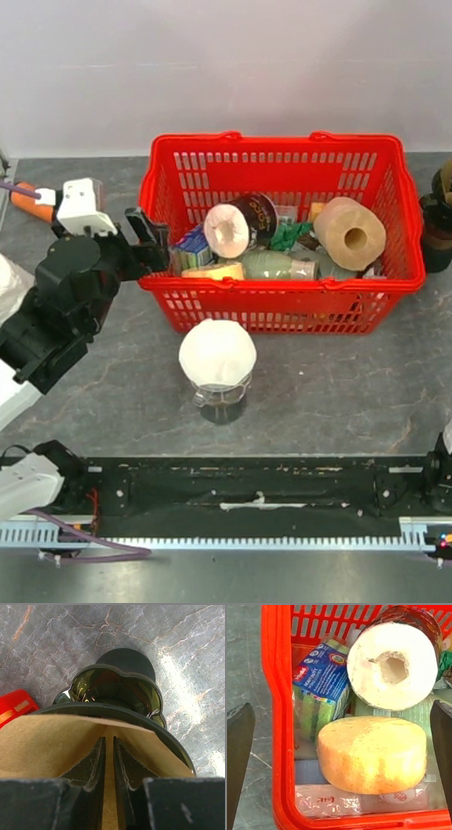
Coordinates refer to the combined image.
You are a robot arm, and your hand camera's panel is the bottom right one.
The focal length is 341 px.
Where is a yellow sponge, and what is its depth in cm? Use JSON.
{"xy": [371, 754], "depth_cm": 29.7}
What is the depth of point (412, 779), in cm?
30.3
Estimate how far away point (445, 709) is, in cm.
13.4
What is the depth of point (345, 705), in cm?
40.8
